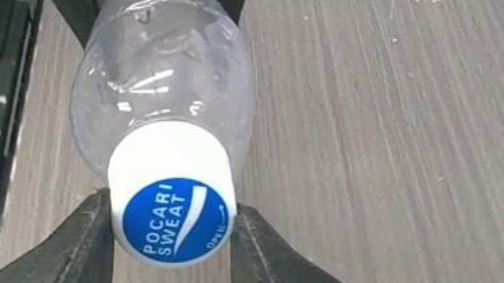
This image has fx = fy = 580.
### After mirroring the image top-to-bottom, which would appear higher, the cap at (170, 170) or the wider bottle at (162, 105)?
The cap.

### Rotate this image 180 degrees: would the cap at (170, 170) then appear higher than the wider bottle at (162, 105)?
Yes.

